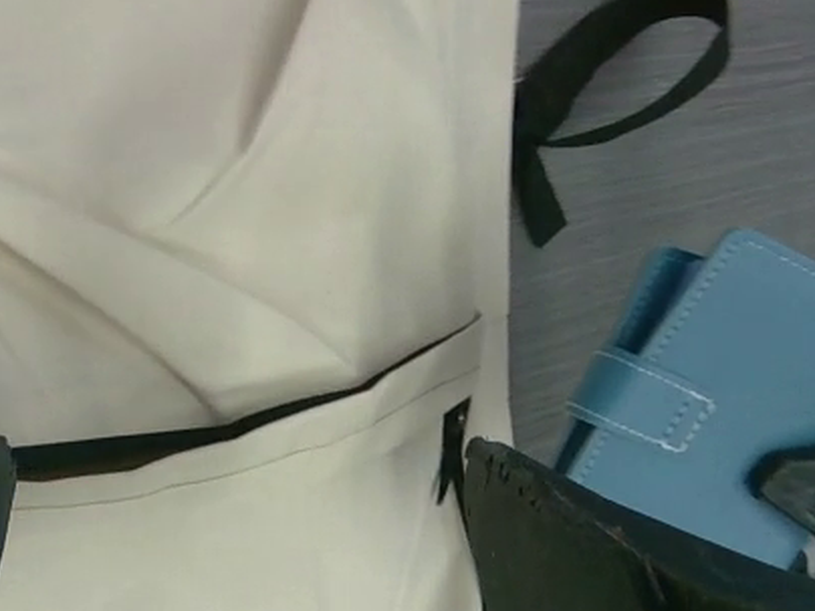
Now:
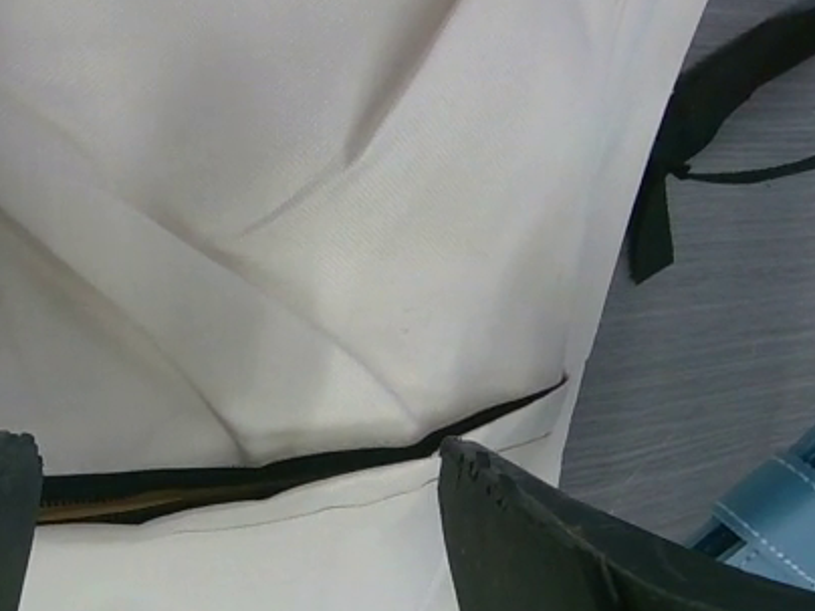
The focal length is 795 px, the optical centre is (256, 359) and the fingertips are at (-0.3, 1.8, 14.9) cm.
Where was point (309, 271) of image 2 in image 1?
[234, 248]
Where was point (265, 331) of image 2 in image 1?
[209, 304]
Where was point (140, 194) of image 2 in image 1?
[83, 200]
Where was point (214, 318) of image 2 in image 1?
[164, 296]
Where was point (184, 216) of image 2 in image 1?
[122, 214]
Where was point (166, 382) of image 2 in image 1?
[136, 357]
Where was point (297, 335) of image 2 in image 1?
[237, 304]
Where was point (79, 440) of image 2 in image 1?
[73, 414]
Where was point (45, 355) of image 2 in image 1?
[33, 346]
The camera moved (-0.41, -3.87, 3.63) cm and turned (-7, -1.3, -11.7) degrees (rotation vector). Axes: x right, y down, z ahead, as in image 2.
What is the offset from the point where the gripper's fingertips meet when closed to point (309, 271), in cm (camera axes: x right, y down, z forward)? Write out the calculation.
In image 1: (234, 248)
Lens distortion: small
Without the rotation = (234, 248) rotated by (7, 1.3, 11.7) degrees = (285, 147)
Disparity in y = 147 - 271 = -124 px
Pixels from centre = 147 - 359 = -212 px
Depth = (focal length * move down - pixels from centre * move ahead) / disparity = (795 * (-3.87) - (-212) * 3.63) / (-124) = (-3076.65 - (-769.56)) / (-124) = -2307.09 / (-124) = 18.6 cm
Right of the camera = (x - centre x) * depth / focal length = (309 - 256) * 18.6 / 795 = 1.2 cm
Down from the camera = (y - centre y) * depth / focal length = (271 - 359) * 18.6 / 795 = -2.1 cm
From the fingertips = (right, down, depth) - fingertips = (1.2, -2.1, 18.6) - (-0.3, 1.8, 14.9) = (1.5, -3.9, 3.7) cm
Would closing now pinch that exact spot? no
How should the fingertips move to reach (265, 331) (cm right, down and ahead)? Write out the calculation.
In image 1: (209, 304)
Lens distortion: small
Without the rotation = (209, 304) rotated by (7, 1.3, 11.7) degrees = (249, 199)
Disparity in y = 199 - 331 = -132 px
Pixels from centre = 199 - 359 = -160 px
Depth = (focal length * move down - pixels from centre * move ahead) / disparity = (795 * (-3.87) - (-160) * 3.63) / (-132) = (-3076.65 - (-580.8)) / (-132) = -2495.85 / (-132) = 18.9 cm
Right of the camera = (x - centre x) * depth / focal length = (265 - 256) * 18.9 / 795 = 0.2 cm
Down from the camera = (y - centre y) * depth / focal length = (331 - 359) * 18.9 / 795 = -0.7 cm
From the fingertips = (right, down, depth) - fingertips = (0.2, -0.7, 18.9) - (-0.3, 1.8, 14.9) = (0.5, -2.5, 4.0) cm
Would closing now pinch that exact spot? no
